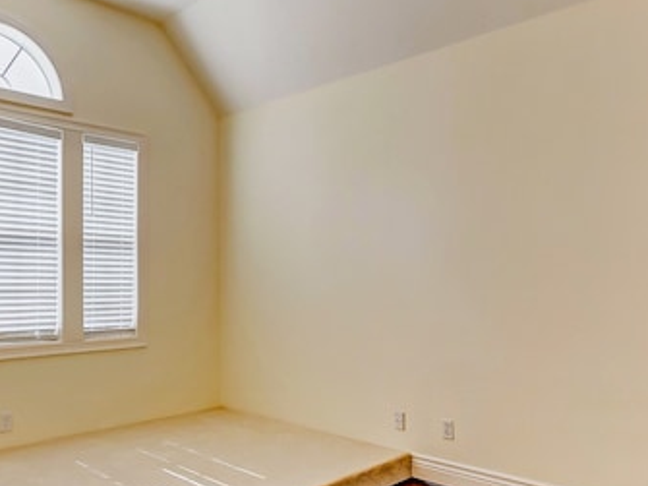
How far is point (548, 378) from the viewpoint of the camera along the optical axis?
3345 millimetres

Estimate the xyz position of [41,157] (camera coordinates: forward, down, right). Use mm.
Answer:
(3772, -595, -1959)

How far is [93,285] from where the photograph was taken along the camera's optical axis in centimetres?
406

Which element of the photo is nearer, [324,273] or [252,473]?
[252,473]

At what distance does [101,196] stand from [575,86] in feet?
10.1

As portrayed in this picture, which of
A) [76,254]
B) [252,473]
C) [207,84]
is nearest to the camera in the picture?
[252,473]

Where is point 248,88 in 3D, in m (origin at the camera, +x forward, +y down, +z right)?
(4.65, -1.24, -0.62)

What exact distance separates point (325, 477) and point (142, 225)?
7.57 feet

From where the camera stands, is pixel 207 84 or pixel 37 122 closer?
pixel 37 122

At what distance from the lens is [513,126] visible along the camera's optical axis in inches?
138

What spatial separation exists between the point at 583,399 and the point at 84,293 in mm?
3177

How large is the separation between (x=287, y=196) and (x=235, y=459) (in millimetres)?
2005

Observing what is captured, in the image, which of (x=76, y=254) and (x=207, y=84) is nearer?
(x=76, y=254)

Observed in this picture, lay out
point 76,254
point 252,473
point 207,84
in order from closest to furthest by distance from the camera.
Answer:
1. point 252,473
2. point 76,254
3. point 207,84

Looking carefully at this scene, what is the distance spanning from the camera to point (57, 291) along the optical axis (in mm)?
3843

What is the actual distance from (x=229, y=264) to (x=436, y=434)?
2.15 meters

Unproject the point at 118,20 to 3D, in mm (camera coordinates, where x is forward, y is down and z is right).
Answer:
(4244, -1691, -1562)

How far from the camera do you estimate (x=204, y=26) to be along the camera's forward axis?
4.36 metres

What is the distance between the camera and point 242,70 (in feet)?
14.9

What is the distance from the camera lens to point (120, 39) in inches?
167

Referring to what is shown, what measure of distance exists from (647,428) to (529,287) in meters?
0.85

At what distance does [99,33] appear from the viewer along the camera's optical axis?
411 centimetres

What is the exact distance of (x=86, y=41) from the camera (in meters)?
4.02
